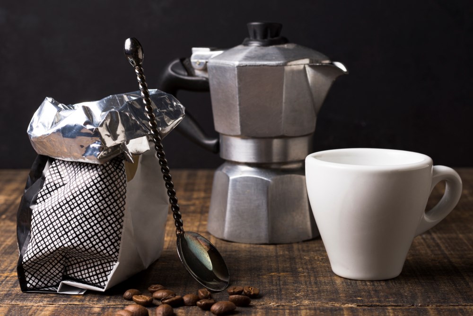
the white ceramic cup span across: 7.0 centimeters
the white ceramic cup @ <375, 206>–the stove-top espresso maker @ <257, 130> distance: 11.4 centimeters
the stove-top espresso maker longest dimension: 13.6 centimeters
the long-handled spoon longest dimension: 14.1 centimeters
